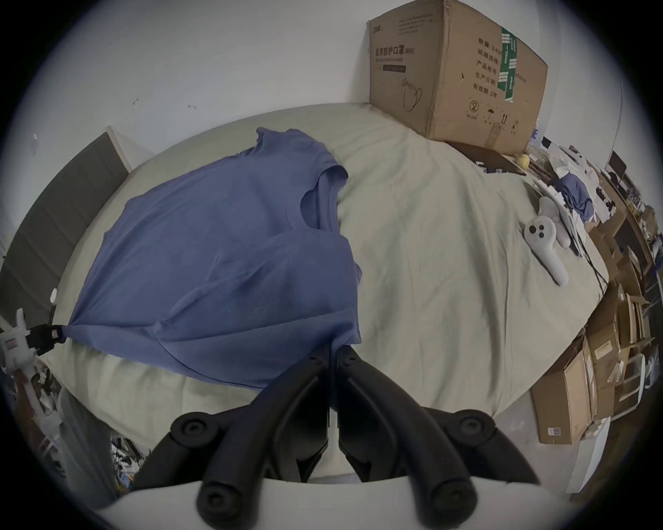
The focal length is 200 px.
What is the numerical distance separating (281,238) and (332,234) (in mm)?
57

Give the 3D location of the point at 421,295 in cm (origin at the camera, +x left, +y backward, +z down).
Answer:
(-9.4, -18.9, 3.1)

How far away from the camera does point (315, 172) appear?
11.15 inches

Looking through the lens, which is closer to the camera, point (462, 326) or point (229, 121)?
point (462, 326)

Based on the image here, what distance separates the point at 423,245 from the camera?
0.737ft

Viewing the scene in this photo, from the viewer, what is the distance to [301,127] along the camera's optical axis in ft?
1.667

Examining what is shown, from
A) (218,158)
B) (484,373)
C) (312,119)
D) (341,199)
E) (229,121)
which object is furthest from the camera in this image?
(229,121)

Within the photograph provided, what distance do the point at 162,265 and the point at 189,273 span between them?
0.067 m

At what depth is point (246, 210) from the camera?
0.844ft

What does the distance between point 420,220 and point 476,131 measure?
1.778 ft

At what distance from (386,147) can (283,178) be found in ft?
0.877

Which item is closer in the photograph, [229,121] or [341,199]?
[341,199]

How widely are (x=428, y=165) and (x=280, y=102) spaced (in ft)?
2.835

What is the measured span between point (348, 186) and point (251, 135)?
47.1 cm

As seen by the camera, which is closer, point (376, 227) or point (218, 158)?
point (376, 227)

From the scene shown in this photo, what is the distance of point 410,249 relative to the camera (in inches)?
8.74

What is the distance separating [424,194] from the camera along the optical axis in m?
0.283

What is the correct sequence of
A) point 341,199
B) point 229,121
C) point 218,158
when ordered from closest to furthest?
point 341,199
point 218,158
point 229,121

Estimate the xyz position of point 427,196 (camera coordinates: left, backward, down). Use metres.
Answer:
(-0.156, -0.281, -0.111)

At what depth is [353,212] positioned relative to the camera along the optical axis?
25.8 centimetres

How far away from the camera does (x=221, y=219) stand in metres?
0.252

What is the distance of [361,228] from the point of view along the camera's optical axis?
24.2 centimetres

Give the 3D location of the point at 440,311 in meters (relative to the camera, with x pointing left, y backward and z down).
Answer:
(-0.111, -0.177, 0.047)
